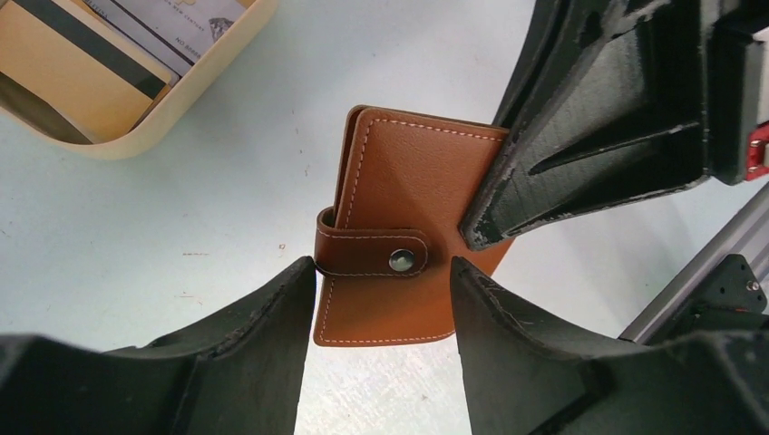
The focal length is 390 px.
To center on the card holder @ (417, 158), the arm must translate right.
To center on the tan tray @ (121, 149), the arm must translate left.
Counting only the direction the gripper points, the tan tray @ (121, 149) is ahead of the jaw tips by 95mm.
